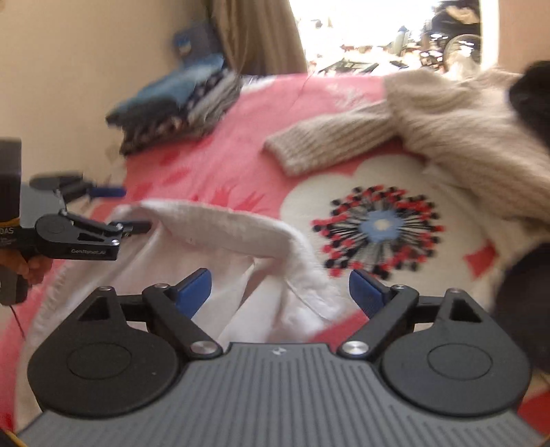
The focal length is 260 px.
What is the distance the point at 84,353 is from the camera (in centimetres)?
4.5

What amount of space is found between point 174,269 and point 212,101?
0.357m

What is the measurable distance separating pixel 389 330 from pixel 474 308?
0.122ft

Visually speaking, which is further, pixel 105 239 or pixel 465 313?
pixel 105 239

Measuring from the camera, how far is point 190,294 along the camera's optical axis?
0.370ft

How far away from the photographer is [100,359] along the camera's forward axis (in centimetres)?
4.5

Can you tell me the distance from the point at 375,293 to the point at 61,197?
0.302m

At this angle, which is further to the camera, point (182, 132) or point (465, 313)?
point (182, 132)

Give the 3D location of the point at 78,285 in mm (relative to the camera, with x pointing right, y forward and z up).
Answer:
(-256, 246, -85)

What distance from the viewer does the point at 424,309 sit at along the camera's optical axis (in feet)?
0.259

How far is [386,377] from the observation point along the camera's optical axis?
0.149ft

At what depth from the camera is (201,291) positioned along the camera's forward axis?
12.4 centimetres

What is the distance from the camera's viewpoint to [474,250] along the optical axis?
189mm

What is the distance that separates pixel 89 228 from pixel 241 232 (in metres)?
0.162

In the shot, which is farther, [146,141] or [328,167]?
[146,141]

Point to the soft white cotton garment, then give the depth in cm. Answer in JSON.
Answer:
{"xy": [240, 234], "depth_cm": 23.4}

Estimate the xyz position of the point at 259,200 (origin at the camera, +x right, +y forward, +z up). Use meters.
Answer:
(-0.023, 0.315, 0.024)

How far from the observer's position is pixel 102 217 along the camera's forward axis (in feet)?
1.260
